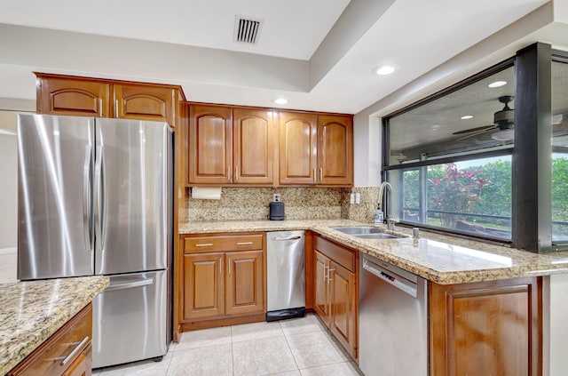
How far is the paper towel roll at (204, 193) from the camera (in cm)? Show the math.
Endpoints: (191, 193), (221, 193)
Real size ≈ 34.0 cm
Apparent size = 221 - 191 = 30 px
Focal length ≈ 260 px
Depth = focal length · real size / apparent size = 260 · 34.0 / 30 = 294.7 cm
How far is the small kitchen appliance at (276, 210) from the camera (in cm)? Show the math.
Endpoints: (276, 201), (276, 220)
Real size ≈ 22.6 cm
Apparent size = 220 - 201 = 19 px
Depth = focal length · real size / apparent size = 260 · 22.6 / 19 = 309.3 cm
